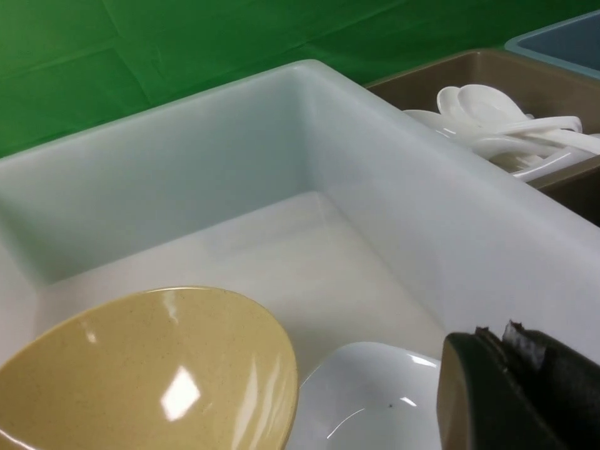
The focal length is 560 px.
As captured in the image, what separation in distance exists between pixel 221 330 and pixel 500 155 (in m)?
0.297

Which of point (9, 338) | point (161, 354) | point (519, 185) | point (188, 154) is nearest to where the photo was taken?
point (519, 185)

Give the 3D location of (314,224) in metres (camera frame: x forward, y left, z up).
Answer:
(0.606, -0.016, 0.000)

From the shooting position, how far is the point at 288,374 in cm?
32.0

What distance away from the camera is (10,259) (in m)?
0.558

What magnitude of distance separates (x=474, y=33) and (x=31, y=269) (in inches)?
22.86

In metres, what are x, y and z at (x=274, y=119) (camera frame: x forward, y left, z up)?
(0.607, 0.028, 0.113)

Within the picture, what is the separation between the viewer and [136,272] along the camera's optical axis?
0.603m

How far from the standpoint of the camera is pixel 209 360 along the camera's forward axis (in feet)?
1.300

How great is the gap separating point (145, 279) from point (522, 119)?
403 mm

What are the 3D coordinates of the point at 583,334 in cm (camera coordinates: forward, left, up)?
(28.4, -13.9, -5.4)

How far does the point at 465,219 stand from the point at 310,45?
1.176 ft

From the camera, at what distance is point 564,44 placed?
2.277 feet

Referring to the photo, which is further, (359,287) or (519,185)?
(359,287)

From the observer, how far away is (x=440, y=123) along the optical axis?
0.562m

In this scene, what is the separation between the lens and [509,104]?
1.783ft

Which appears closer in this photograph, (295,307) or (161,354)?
(161,354)

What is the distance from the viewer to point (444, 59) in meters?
0.688

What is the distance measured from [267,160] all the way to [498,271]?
1.117 ft

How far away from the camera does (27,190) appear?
561mm

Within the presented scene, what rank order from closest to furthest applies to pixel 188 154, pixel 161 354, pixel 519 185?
pixel 519 185
pixel 161 354
pixel 188 154

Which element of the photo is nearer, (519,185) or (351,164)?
(519,185)

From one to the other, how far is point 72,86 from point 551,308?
19.75 inches
